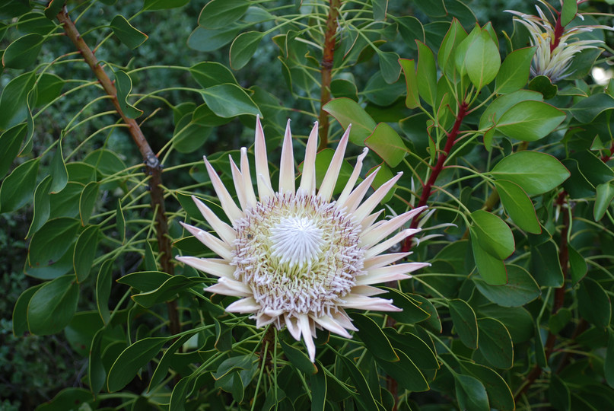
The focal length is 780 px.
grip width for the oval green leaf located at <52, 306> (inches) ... 1.6
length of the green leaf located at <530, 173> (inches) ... 2.4
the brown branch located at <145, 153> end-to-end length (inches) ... 12.6
